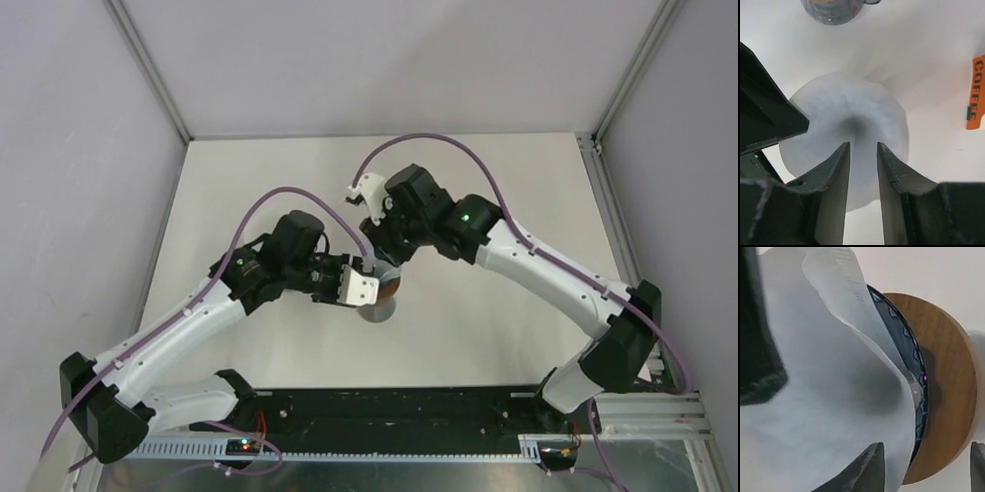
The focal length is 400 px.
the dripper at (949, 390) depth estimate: 184 mm
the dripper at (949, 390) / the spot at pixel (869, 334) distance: 52 mm
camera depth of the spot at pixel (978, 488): 113 mm
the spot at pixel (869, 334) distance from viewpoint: 157 mm
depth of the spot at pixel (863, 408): 190 mm
